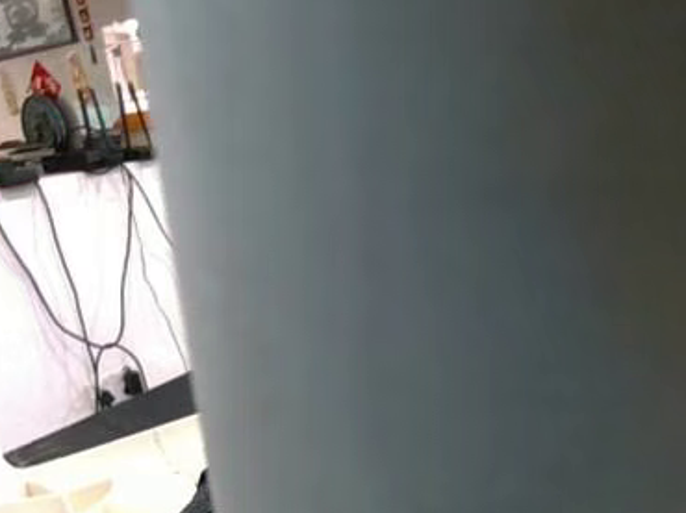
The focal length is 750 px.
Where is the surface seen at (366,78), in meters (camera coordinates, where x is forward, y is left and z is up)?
(0.042, -0.001, 0.009)

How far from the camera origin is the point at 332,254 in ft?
0.15

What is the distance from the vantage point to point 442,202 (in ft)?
0.14

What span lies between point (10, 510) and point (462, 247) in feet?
1.66

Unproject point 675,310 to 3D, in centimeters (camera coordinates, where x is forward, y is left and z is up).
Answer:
(4.4, -1.9, -0.3)

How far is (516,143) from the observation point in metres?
0.04

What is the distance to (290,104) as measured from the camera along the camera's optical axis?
1.73 inches

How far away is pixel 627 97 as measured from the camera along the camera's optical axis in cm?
4.0

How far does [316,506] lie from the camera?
2.06 inches

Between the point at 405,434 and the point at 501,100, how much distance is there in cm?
2.1

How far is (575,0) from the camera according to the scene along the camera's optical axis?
0.04 meters

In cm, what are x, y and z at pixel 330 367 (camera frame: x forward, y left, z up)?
(4.8, 0.1, -0.7)

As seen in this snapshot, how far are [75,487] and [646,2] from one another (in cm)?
49.5

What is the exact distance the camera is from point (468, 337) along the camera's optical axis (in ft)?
0.15

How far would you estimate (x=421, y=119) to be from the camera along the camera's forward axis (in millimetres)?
42
